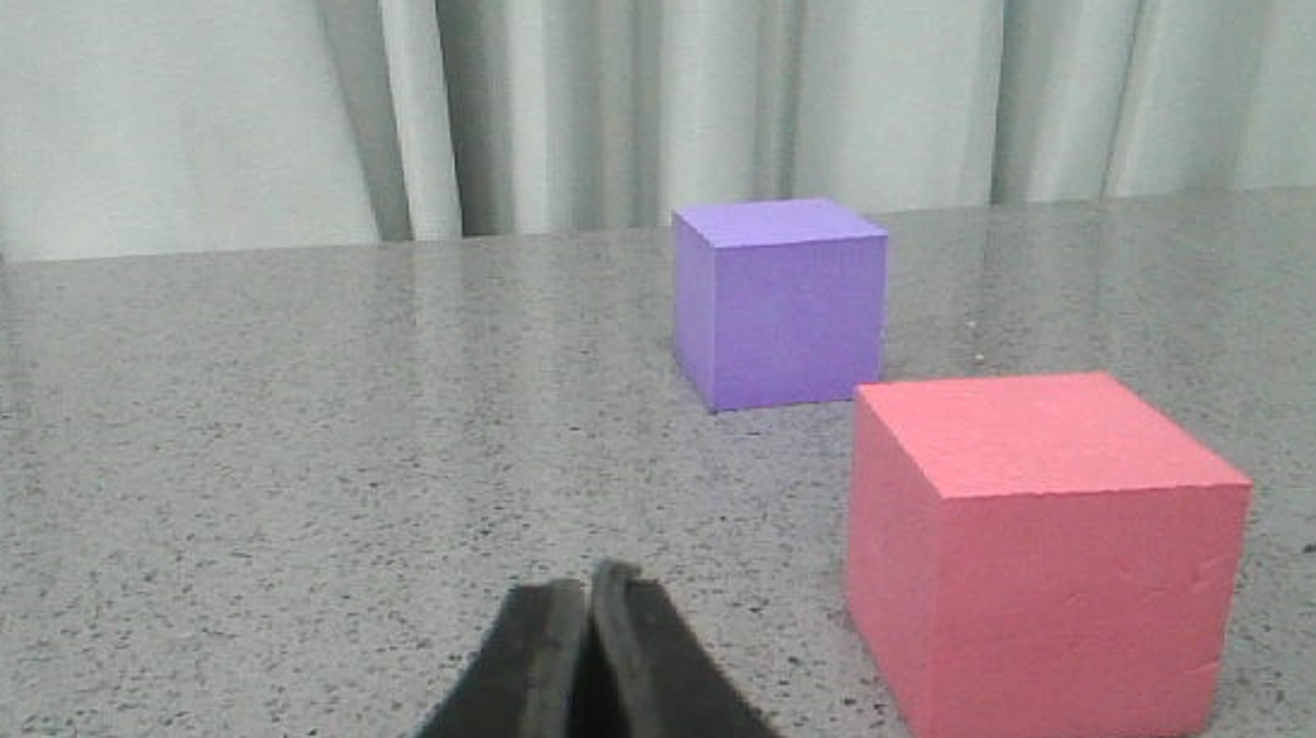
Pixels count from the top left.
For my lab report, what is the width of the purple cube located at (780, 282)? Use cm.
=> Measured across, the purple cube located at (780, 282) comes to 7.5 centimetres.
What's farther from the viewpoint: the pink-red cube located at (1047, 534) or the purple cube located at (780, 282)?
=> Comparing the pink-red cube located at (1047, 534) with the purple cube located at (780, 282), the object at greater depth is the purple cube.
